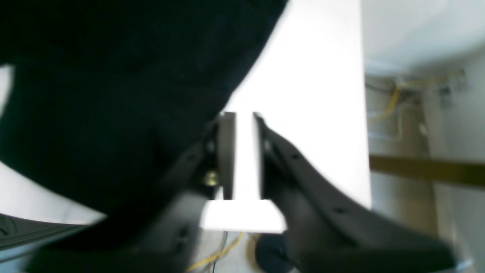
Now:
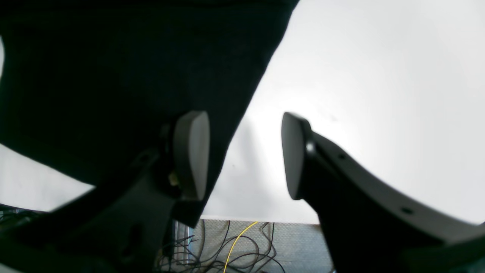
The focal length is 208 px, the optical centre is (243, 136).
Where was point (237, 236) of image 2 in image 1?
out of view
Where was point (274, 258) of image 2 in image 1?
out of view
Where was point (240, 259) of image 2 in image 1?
out of view
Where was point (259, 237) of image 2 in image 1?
out of view
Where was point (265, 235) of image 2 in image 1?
out of view
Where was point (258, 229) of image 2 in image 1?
out of view
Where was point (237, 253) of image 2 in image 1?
out of view
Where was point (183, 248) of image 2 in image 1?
out of view
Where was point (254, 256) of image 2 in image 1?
out of view
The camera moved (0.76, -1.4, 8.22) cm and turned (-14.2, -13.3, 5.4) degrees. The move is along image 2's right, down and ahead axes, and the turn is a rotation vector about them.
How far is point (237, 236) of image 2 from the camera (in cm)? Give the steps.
Match in image 1: out of view, so can't triangulate
Depth ≈ 89.3 cm
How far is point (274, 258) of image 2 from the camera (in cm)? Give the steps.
Match in image 1: out of view, so can't triangulate
Depth ≈ 88.5 cm
